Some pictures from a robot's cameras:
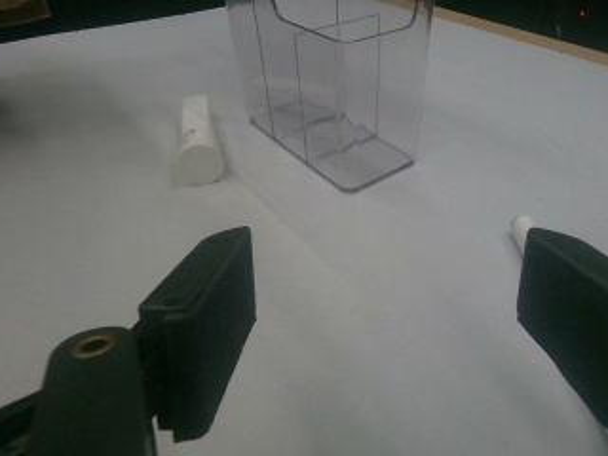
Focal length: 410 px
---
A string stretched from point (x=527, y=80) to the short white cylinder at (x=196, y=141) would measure 0.294 metres.
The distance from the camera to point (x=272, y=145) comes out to 0.293 metres.
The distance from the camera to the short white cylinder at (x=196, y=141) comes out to 0.249 metres.
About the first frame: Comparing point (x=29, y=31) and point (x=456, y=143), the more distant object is point (x=29, y=31).
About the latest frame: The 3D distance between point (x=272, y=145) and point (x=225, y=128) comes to 0.046 metres.
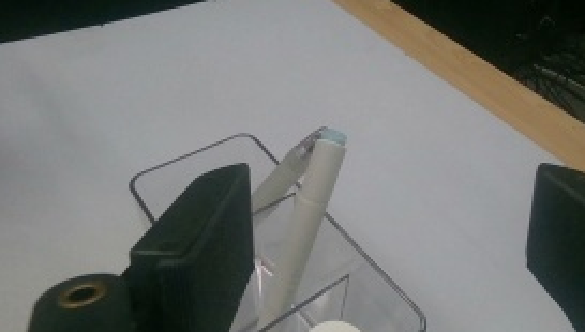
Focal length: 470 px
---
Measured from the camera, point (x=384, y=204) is 0.338 metres away.
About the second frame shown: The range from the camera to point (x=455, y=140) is 0.392 metres.
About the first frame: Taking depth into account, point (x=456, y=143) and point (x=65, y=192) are 0.254 metres apart.
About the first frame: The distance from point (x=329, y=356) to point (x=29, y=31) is 0.599 metres.
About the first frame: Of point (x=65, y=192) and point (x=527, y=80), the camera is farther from point (x=527, y=80).
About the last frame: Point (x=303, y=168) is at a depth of 0.199 metres.
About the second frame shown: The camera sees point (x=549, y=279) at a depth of 0.085 metres.
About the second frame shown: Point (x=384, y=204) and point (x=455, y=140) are 0.104 metres apart.
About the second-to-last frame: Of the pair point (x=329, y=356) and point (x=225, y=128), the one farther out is point (x=225, y=128).
